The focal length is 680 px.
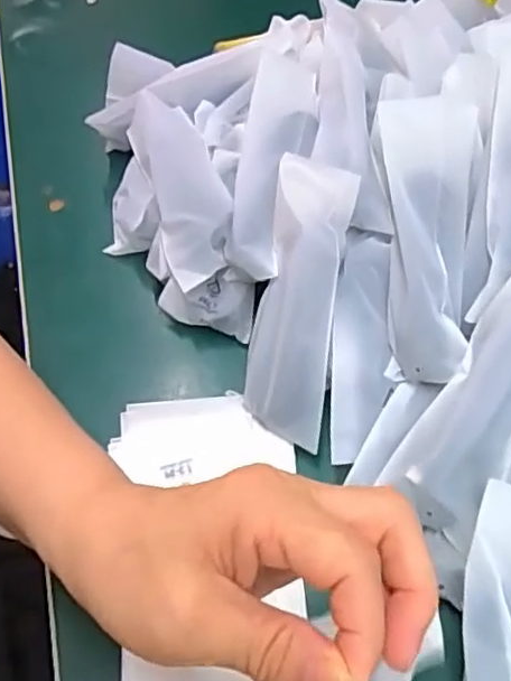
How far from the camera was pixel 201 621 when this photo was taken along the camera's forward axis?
0.680 feet

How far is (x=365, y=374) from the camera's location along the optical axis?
1.211 ft

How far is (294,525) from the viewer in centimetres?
20.9

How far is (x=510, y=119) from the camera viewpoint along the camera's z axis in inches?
13.84

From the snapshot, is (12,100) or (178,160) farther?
(12,100)

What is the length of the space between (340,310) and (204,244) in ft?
0.292

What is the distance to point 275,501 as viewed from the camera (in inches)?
8.46

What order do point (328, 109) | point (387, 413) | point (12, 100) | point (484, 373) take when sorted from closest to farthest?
1. point (484, 373)
2. point (387, 413)
3. point (328, 109)
4. point (12, 100)

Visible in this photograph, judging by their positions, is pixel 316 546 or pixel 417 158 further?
pixel 417 158

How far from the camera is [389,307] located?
37.3 cm

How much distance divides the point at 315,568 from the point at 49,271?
1.071ft

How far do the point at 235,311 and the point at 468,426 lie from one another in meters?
0.153

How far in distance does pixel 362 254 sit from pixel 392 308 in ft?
0.113

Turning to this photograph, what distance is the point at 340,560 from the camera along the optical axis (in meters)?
0.203

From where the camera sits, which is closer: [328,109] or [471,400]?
[471,400]

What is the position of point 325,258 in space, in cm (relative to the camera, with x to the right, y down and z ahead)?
(3.8, -4.4, 35.9)

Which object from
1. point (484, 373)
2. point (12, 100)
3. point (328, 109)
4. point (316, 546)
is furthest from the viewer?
point (12, 100)

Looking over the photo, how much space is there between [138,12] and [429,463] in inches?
21.79

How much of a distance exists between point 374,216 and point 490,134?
7.6 centimetres

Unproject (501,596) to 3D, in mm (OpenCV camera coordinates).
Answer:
(103, 106, 285)

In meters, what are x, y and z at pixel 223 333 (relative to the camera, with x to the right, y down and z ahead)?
(-0.019, -0.005, 0.426)

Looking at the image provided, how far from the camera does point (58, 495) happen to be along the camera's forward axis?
0.843ft

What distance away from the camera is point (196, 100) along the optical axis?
0.483 meters
